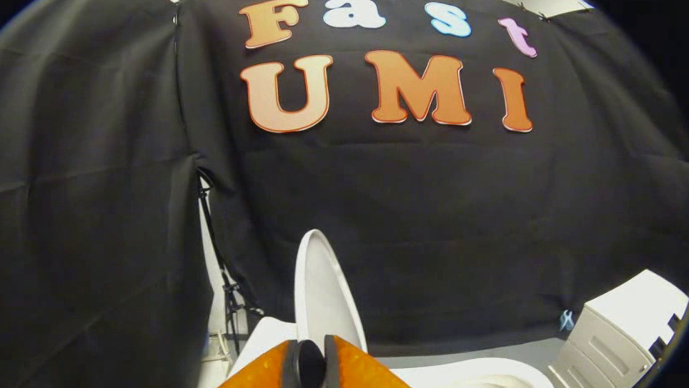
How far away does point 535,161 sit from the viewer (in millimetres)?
985

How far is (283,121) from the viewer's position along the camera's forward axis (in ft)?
3.157

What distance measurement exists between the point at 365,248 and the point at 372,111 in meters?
0.613

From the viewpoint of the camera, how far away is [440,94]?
0.938 meters

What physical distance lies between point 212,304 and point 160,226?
0.592 metres

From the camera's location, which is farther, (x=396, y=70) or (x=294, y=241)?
(x=294, y=241)

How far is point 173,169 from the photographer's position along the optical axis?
35.38 inches

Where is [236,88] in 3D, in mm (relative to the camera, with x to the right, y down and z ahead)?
(-403, -493, 947)

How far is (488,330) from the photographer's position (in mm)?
1180

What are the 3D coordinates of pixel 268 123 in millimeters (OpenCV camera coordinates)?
(-274, -309, 965)

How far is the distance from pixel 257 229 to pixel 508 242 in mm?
1137

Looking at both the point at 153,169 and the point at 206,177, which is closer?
the point at 153,169

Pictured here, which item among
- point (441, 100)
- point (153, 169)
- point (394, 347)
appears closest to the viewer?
point (153, 169)

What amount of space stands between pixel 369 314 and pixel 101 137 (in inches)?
53.43

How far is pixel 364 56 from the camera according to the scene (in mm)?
907

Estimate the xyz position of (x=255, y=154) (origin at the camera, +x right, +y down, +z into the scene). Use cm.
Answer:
(-34.4, -18.6, 102.3)

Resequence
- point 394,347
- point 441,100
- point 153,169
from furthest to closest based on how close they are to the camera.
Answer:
point 394,347 → point 441,100 → point 153,169

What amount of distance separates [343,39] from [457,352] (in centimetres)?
183.0

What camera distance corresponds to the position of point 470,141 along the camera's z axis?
97.5 centimetres

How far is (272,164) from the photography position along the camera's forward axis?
1.025 m

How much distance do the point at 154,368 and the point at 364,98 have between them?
1.388m

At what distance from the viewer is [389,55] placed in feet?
2.968

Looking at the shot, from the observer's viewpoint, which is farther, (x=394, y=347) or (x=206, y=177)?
(x=394, y=347)
